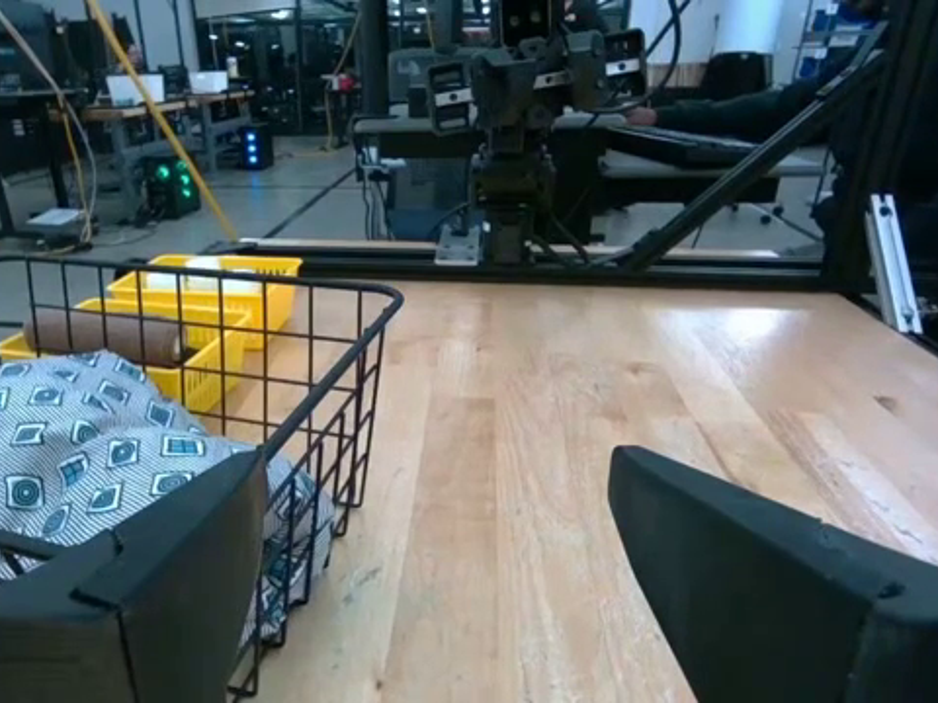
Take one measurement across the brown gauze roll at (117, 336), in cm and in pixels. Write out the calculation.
True size ~ 10.9 cm
Endpoints: (24, 326), (177, 344)
Apparent size = sqrt((177 - 24)**2 + (344 - 326)**2) = 154 px
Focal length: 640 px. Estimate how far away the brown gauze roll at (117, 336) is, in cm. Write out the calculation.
Depth = focal length * true size / apparent size = 640 * 10.9 / 154 = 45.3 cm
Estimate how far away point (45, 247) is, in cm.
406.0
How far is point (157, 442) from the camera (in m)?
0.293
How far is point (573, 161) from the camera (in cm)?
110.5
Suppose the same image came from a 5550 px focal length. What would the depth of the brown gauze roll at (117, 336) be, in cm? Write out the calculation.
Depth = focal length * true size / apparent size = 5550 * 10.9 / 154 = 392.8 cm
